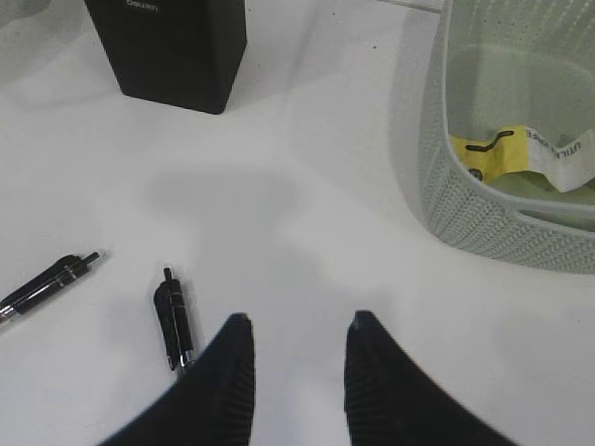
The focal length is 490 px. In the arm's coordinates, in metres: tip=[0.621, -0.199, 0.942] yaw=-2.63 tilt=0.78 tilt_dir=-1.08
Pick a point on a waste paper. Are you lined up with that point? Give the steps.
Waste paper: pixel (527, 151)
Where the gripper would land if lowered straight down: (285, 369)
Offset right in the picture ≈ 0.149 m
Offset up in the picture ≈ 0.127 m
Picture right, in the arm's axes = (cos(yaw), sin(yaw)) = (cos(-2.63), sin(-2.63)) = (-0.872, -0.490)
Picture up, in the arm's axes = (-sin(yaw), cos(yaw)) = (0.490, -0.872)
Move = offset right * picture right + offset up * picture up = 0.149 * (-0.872, -0.490) + 0.127 * (0.490, -0.872) = (-0.068, -0.184) m
New position = tip + move = (0.621, -0.199) + (-0.068, -0.184) = (0.553, -0.383) m
Distance to move = sqrt((-0.068)^2 + (-0.184)^2) = 0.196 m
Lined up (within 0.02 m)? 0.196 >= 0.02, so no
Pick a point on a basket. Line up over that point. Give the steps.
Basket: pixel (502, 228)
Where the gripper would land if lowered straight down: (285, 369)
Offset right in the picture ≈ 0.108 m
Offset up in the picture ≈ 0.063 m
Picture right, in the arm's axes = (cos(yaw), sin(yaw)) = (cos(-2.63), sin(-2.63)) = (-0.872, -0.490)
Picture up, in the arm's axes = (-sin(yaw), cos(yaw)) = (0.490, -0.872)
Move = offset right * picture right + offset up * picture up = 0.108 * (-0.872, -0.490) + 0.063 * (0.490, -0.872) = (-0.063, -0.108) m
New position = tip + move = (0.621, -0.199) + (-0.063, -0.108) = (0.558, -0.307) m
Distance to move = sqrt((-0.063)^2 + (-0.108)^2) = 0.125 m
Lined up already (within 0.02 m)? 0.125 >= 0.02, so no
